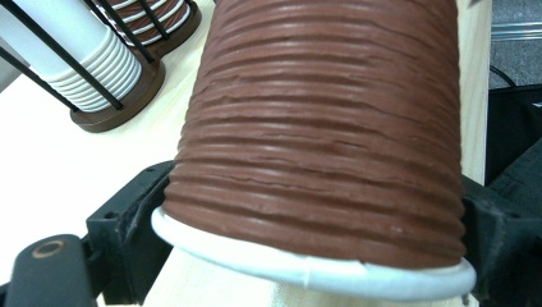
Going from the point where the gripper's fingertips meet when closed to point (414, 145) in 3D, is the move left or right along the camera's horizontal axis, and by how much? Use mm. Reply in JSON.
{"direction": "right", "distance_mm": 17}

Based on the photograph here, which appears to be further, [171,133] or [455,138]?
[171,133]

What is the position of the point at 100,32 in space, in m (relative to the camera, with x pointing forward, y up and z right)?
(0.239, 0.105, -0.147)

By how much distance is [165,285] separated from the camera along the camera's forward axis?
156 millimetres

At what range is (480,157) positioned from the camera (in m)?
0.137

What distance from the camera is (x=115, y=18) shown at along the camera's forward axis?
24.7 cm

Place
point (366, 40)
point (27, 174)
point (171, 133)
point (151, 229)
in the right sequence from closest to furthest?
point (366, 40)
point (151, 229)
point (171, 133)
point (27, 174)

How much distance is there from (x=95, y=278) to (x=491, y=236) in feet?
0.290

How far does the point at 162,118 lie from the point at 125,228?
0.196 meters

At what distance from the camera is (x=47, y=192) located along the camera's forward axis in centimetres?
24.1

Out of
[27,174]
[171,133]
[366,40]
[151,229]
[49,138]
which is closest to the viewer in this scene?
[366,40]

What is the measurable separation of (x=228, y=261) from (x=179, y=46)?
12.16 inches

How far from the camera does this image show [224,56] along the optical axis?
61 mm

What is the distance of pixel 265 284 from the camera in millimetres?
139

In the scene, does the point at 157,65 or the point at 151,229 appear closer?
the point at 151,229

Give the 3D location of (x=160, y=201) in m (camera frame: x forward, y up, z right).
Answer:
(0.076, -0.013, -0.030)

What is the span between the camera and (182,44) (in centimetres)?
30.9

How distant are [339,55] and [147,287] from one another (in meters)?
0.074

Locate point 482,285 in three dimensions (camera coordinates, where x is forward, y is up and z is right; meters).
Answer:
(0.062, -0.030, 0.048)

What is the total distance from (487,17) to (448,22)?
6.76 inches

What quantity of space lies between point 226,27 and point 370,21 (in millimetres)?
31

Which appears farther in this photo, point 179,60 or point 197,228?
point 179,60

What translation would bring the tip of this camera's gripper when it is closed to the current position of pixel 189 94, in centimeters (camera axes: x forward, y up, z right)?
(13.8, 6.0, -8.3)

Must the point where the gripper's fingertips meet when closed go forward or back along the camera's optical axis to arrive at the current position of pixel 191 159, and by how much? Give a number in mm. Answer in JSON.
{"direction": "back", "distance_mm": 52}

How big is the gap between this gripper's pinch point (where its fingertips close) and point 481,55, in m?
0.148

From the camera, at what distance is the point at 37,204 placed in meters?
0.238

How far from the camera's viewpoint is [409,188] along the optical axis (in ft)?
0.166
